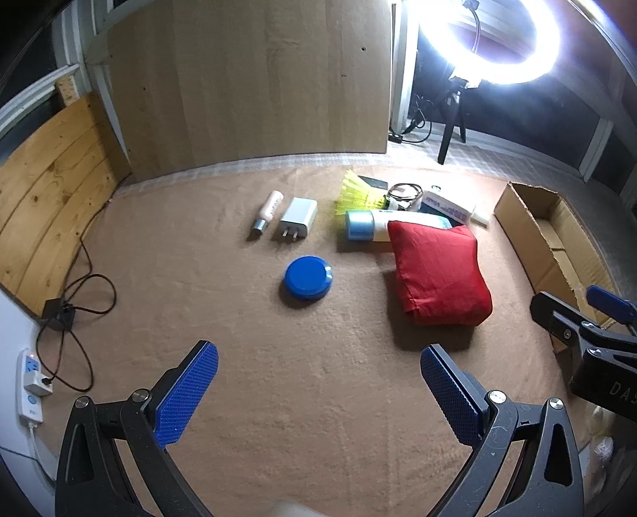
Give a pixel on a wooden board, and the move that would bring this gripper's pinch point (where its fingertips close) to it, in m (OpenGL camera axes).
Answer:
[255,80], offset (-0.111, 0.363, -0.185)

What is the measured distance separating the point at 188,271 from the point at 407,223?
0.266 m

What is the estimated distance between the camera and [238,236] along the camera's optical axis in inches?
12.06

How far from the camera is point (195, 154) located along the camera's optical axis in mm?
404

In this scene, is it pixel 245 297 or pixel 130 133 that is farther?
pixel 130 133

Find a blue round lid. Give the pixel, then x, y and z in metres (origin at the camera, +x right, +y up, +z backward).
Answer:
[307, 278], at (-0.012, -0.008, -0.251)

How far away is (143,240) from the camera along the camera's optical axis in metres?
0.315

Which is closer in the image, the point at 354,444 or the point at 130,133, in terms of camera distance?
the point at 354,444

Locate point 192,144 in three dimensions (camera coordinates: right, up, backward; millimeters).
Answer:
(-250, 250, -387)

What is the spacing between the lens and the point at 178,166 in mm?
415

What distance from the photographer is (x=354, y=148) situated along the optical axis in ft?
1.370

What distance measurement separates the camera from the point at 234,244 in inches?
11.73

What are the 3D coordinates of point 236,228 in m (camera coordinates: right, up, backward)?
(-0.113, 0.058, -0.315)

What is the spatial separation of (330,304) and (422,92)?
0.489 m

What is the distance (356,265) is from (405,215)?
9.2 cm

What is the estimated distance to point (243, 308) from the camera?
0.816ft

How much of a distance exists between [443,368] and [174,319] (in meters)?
0.266

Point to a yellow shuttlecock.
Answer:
[358,195]

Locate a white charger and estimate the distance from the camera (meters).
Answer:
(297, 219), 0.287 meters

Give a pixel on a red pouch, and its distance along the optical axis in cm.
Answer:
[438, 275], 21.8 cm

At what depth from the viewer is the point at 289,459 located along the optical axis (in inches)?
6.43

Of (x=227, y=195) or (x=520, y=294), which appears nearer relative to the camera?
(x=520, y=294)

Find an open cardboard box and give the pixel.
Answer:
[550, 239]
